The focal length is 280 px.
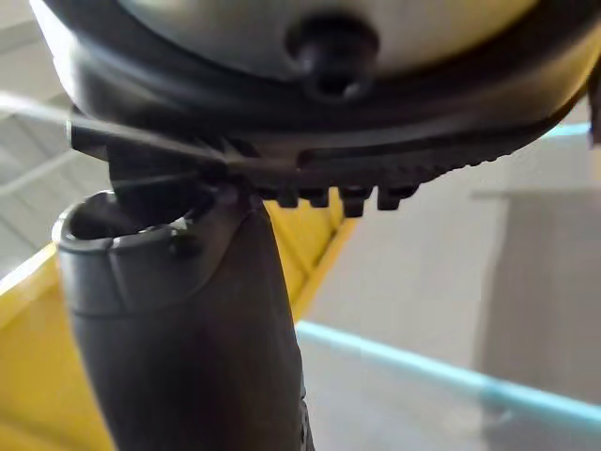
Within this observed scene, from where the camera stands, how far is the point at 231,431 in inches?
2.57

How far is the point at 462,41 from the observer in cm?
5.0

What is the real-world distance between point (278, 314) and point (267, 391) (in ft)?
0.061

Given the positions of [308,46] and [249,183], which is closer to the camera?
[308,46]

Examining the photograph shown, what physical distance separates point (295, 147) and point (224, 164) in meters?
0.019

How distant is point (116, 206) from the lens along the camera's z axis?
0.218ft

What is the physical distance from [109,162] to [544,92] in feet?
0.311

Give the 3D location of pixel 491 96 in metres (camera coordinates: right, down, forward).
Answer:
(0.037, -0.027, 0.056)

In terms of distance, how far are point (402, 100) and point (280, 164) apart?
3.0 centimetres

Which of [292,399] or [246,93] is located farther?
[292,399]

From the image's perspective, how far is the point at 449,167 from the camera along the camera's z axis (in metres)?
0.071

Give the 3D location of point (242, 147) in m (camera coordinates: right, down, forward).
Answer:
(-0.014, -0.018, 0.062)

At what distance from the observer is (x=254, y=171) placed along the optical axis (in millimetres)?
72

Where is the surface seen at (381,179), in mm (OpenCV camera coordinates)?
(20, -13, 76)

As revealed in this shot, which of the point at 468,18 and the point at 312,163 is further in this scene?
the point at 312,163

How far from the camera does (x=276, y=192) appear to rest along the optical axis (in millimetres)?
90

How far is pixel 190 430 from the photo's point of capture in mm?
59

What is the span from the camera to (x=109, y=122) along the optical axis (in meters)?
0.060

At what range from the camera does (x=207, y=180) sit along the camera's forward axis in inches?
2.63

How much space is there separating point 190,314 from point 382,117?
0.055 meters
